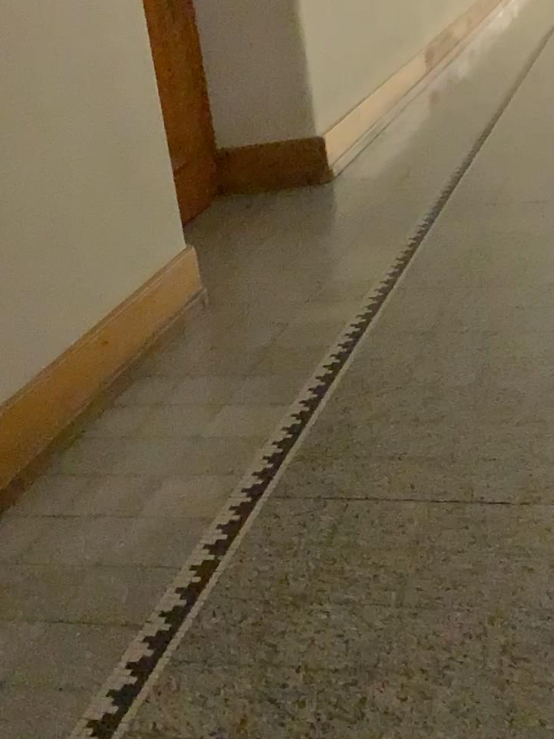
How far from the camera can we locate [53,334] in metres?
3.35

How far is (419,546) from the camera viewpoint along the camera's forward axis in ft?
8.56

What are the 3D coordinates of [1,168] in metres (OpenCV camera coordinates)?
(-0.70, -0.51, 3.09)

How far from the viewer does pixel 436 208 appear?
4.90 meters

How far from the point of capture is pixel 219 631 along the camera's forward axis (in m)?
2.44

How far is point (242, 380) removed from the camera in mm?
3556

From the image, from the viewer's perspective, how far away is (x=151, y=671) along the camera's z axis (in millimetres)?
2353

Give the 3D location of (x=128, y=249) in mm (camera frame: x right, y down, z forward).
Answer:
(-462, -375, 3768)

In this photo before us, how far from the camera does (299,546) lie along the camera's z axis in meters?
2.68

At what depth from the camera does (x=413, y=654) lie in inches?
89.6

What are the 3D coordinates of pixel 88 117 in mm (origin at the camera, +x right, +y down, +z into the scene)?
(-556, -739, 3531)

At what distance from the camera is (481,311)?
377cm
